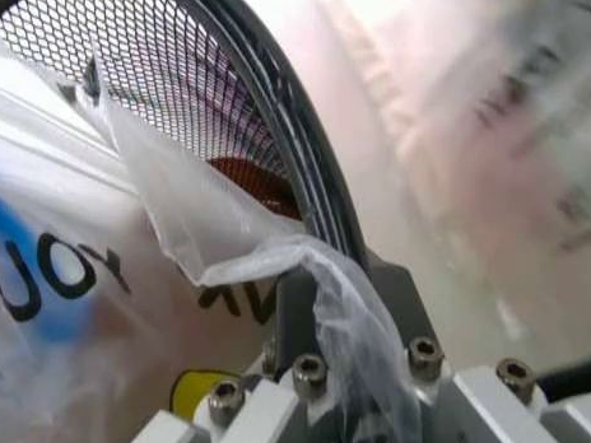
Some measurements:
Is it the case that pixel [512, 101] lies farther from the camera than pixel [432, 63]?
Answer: No.
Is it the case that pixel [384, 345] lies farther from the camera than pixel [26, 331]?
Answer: No.
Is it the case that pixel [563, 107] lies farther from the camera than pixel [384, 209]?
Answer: No.
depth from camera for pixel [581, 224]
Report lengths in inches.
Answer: 9.8in.
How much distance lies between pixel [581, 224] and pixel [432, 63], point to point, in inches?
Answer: 4.8in.
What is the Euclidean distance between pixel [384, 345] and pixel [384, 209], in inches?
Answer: 13.2in.
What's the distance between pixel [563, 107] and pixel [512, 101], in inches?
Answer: 1.1in.
